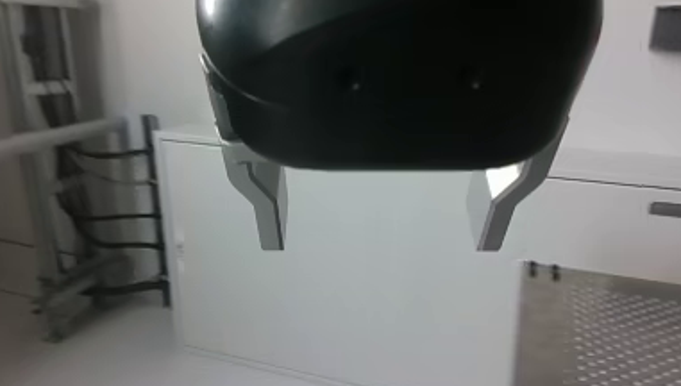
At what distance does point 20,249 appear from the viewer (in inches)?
87.32

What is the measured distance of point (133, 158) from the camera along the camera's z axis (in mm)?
1860

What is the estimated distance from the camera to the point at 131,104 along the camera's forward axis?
71.75 inches

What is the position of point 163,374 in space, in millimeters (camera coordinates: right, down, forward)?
(-528, 542, 1608)

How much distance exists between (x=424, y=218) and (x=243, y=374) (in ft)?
2.457

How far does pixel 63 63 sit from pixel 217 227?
739 mm

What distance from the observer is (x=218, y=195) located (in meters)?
1.513

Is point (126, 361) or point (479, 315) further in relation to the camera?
point (126, 361)

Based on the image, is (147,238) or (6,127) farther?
(6,127)

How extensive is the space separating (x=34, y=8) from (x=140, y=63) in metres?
0.322

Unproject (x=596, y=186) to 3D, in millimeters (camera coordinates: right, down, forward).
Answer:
(544, -13, 1162)

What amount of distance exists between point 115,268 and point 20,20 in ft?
2.833

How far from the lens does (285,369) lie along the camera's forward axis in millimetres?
1618

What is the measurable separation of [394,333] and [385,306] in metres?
0.081

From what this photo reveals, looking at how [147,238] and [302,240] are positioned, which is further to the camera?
[147,238]

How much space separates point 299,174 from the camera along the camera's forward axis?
4.622ft

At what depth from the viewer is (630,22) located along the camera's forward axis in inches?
50.49

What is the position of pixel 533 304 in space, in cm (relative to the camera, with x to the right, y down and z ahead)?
(24.1, 14.0, 67.7)

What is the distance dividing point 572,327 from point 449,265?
71.9 centimetres

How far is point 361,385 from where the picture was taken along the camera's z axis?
1.539 metres

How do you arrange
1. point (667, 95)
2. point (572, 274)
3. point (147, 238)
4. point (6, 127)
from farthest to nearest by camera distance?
point (6, 127) → point (147, 238) → point (667, 95) → point (572, 274)

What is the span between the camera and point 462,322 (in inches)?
54.24

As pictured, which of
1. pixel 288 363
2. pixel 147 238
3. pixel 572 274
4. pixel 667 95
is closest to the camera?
pixel 572 274
